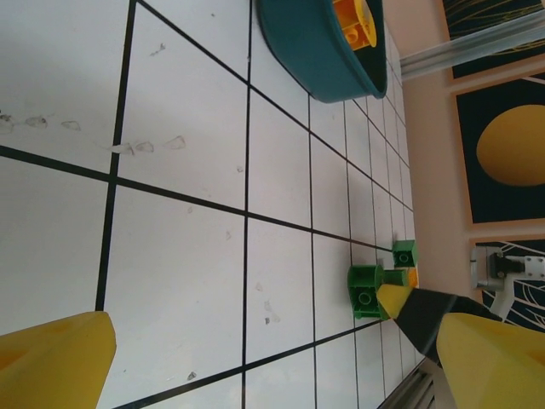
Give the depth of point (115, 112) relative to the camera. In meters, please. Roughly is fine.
0.16 metres
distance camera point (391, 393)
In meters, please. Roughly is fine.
0.46 metres
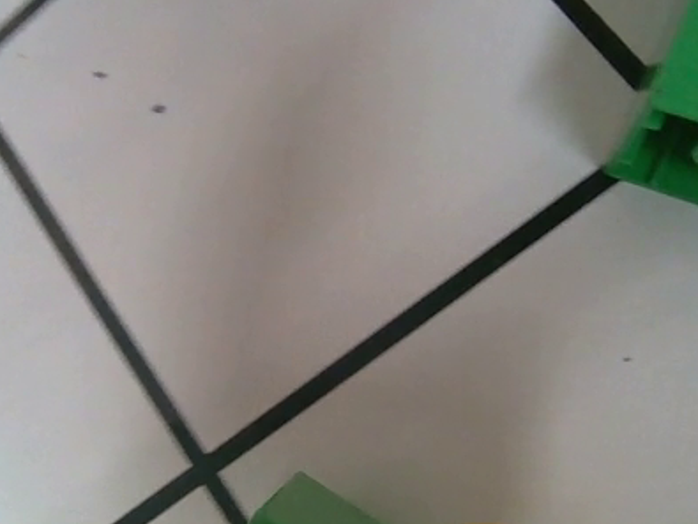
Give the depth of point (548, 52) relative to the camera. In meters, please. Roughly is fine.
0.12 metres
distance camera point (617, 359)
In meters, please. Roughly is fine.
0.11 metres
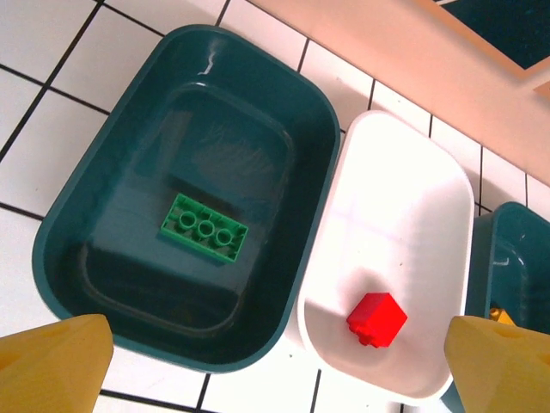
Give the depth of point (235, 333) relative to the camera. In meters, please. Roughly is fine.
0.27 metres
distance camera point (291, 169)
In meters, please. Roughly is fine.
0.34 metres
